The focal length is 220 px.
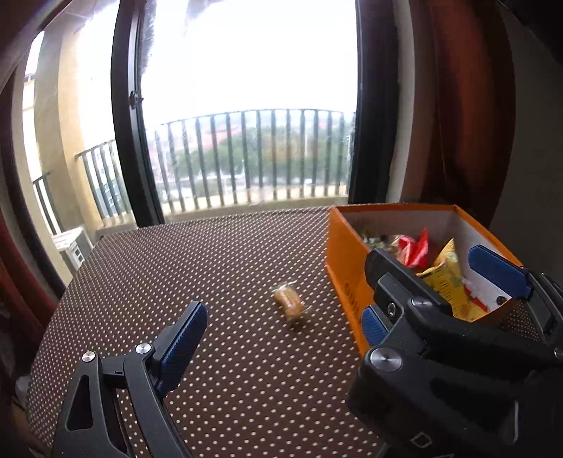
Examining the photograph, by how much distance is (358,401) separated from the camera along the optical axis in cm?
5.2

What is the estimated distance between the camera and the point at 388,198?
27.00 inches

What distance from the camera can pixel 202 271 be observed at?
1.166ft

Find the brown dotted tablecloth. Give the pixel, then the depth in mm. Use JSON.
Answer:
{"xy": [148, 268], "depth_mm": 360}

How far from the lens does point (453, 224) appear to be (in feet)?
1.07

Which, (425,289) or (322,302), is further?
(322,302)

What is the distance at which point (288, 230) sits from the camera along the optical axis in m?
0.46

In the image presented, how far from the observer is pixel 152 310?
280 millimetres

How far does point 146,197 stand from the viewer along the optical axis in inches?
20.81

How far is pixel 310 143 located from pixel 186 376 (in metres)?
0.65

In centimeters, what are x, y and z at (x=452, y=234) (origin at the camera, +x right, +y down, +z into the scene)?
(32.5, -2.3, 33.2)

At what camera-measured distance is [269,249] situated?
40.7cm

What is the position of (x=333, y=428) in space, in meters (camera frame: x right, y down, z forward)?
(0.048, 0.184, 0.158)

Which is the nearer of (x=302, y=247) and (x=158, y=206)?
(x=302, y=247)

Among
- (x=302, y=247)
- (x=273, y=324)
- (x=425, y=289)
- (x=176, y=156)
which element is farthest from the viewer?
(x=176, y=156)

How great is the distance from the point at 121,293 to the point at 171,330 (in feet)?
1.10

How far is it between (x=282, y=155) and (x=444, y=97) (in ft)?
1.83

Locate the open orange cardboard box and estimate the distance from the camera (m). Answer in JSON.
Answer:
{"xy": [343, 254], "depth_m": 0.270}

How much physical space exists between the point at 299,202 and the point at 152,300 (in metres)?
0.56
